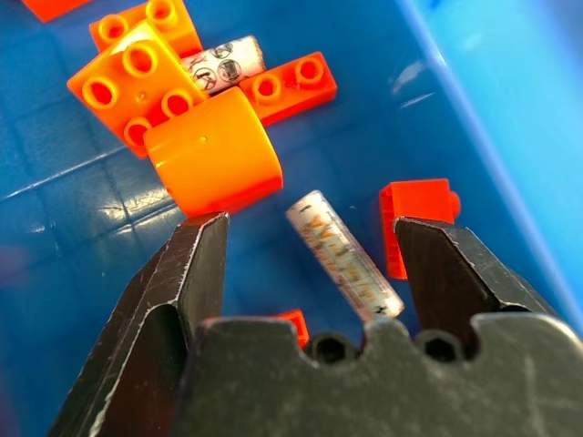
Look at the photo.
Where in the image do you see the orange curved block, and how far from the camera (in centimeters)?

(215,155), 9.8 cm

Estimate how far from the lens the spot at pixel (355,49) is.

13.0 cm

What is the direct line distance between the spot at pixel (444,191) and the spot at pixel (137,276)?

9.0 cm

